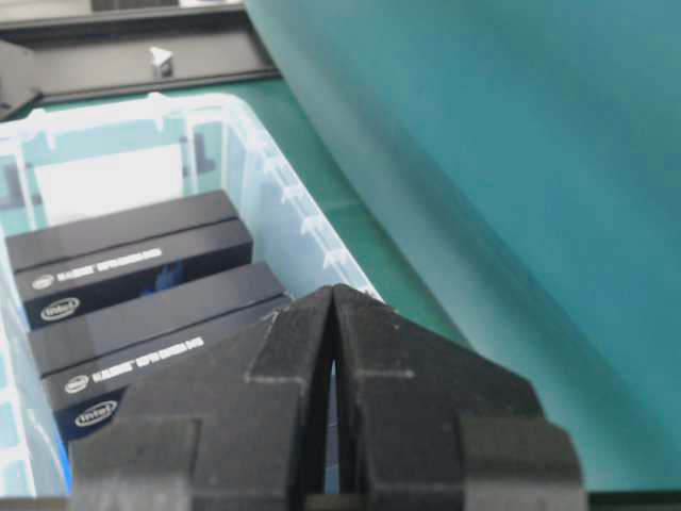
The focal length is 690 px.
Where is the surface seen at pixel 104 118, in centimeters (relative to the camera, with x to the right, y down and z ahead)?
(-14.1, -8.9, 42.2)

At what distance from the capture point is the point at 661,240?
38.7 cm

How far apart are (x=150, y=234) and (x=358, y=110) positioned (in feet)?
0.93

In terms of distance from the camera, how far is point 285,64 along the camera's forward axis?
73.1cm

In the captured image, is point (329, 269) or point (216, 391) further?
point (329, 269)

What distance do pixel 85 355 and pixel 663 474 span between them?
1.095 feet

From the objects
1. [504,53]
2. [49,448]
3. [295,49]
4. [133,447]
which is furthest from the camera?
[295,49]

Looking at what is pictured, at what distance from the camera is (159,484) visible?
0.226ft

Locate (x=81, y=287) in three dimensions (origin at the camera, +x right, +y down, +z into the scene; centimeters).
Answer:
(-14.4, 1.3, 39.0)

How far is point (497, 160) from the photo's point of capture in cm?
49.3

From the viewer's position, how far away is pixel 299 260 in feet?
1.33

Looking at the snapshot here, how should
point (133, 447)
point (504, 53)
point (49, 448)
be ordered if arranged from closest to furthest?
point (133, 447)
point (49, 448)
point (504, 53)

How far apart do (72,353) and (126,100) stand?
0.40 meters

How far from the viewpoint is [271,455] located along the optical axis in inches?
2.85

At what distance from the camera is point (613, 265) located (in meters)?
0.42

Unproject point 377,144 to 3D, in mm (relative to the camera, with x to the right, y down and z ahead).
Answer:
(36, -106, 611)

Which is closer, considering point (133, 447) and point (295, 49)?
point (133, 447)

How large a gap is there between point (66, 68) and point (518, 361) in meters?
0.54

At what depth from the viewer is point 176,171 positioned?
464 mm

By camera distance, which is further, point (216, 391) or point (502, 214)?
point (502, 214)

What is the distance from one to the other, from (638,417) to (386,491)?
1.292 ft

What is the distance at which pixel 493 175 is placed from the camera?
498 mm

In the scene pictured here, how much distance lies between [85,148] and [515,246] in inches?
11.59
